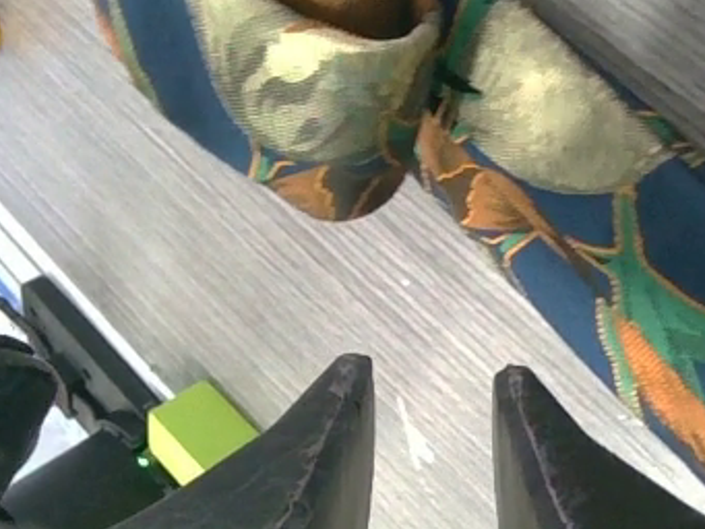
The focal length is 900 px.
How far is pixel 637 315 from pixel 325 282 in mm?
110

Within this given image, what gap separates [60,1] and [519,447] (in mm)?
224

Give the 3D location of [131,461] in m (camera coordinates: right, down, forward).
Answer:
(-0.085, 0.077, 0.357)

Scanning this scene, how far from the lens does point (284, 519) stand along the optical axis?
0.083 m

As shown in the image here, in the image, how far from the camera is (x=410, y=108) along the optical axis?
5.57 inches

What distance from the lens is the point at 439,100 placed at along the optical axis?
15.9 centimetres

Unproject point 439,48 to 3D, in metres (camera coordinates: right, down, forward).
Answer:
(0.015, -0.037, 0.153)

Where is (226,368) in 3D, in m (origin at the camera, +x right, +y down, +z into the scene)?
(-0.042, 0.036, 0.311)

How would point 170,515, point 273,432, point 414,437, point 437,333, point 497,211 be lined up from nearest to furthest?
point 170,515 → point 273,432 → point 497,211 → point 437,333 → point 414,437

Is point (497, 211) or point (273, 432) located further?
point (497, 211)

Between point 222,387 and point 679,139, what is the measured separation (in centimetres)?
21.8

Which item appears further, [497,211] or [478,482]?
[478,482]

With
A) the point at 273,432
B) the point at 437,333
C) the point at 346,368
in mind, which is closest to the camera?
the point at 273,432

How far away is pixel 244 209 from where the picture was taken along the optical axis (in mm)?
252

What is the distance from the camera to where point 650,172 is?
0.133m

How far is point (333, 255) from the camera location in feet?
0.753

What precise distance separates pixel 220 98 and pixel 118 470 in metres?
0.244

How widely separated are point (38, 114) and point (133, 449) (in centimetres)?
13.2

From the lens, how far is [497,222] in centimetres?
16.8

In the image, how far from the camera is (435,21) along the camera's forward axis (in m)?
0.136

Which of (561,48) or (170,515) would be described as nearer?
(170,515)

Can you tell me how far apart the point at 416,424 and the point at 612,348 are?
0.296ft

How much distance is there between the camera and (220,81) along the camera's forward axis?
0.141m
